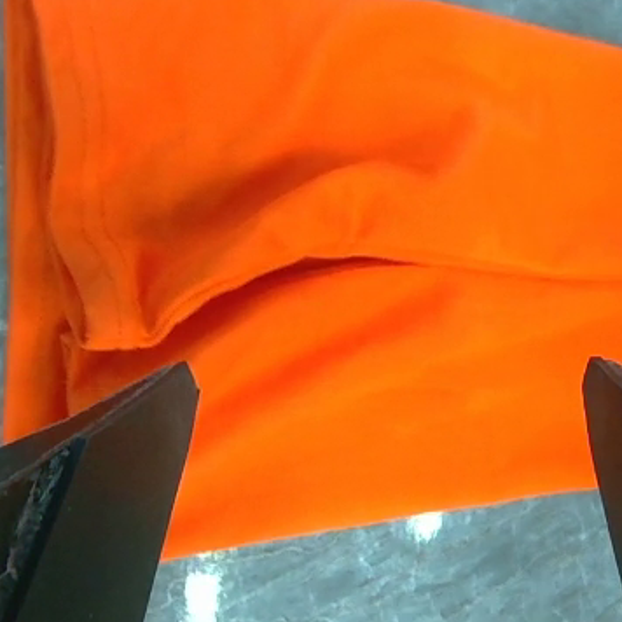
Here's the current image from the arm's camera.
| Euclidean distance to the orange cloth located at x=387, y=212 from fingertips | 10.9 centimetres. |
